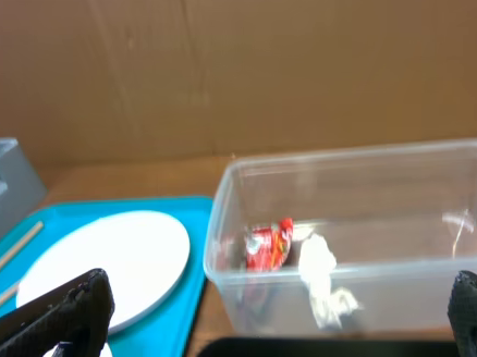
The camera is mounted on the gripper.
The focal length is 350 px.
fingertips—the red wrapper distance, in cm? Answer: 33.8 cm, roughly.
